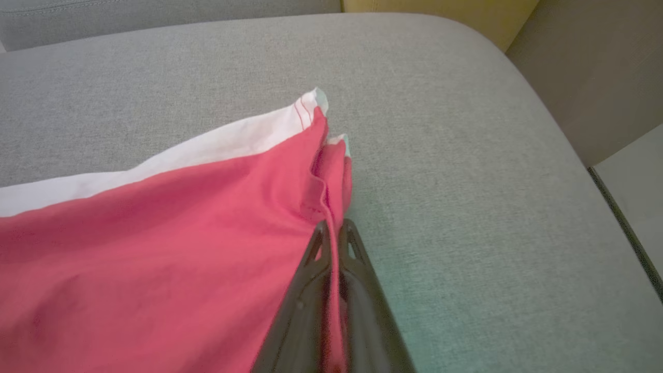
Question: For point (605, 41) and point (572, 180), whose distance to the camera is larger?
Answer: Point (605, 41) is further away.

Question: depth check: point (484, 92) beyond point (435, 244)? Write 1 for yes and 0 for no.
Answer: 1

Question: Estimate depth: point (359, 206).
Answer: The depth is 16.9 centimeters.

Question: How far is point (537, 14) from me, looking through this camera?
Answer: I'd estimate 41.9 centimeters.

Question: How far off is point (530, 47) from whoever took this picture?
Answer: About 44.8 centimeters from the camera.

